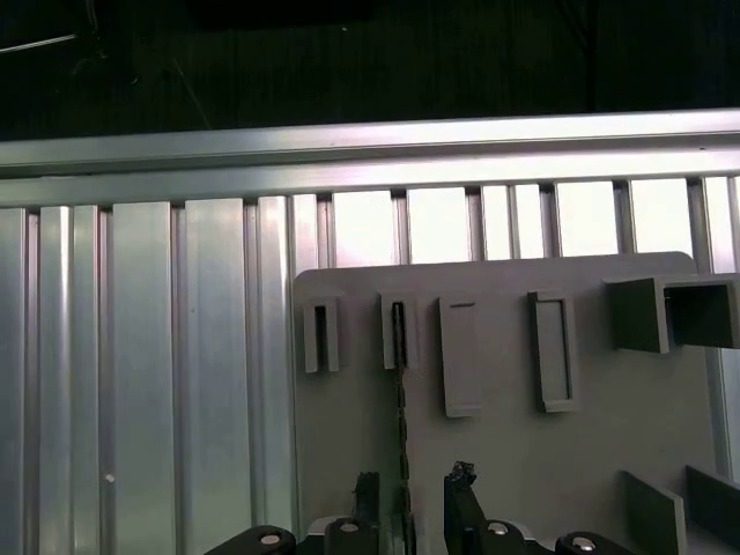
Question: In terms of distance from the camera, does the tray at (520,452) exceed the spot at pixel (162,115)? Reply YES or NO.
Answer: NO

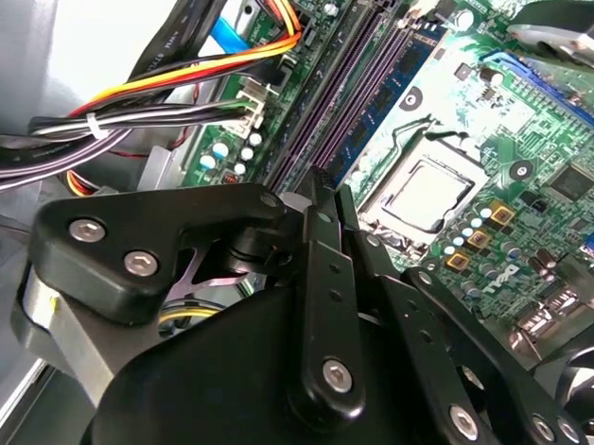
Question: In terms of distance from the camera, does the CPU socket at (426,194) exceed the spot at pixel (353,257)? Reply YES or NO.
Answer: YES

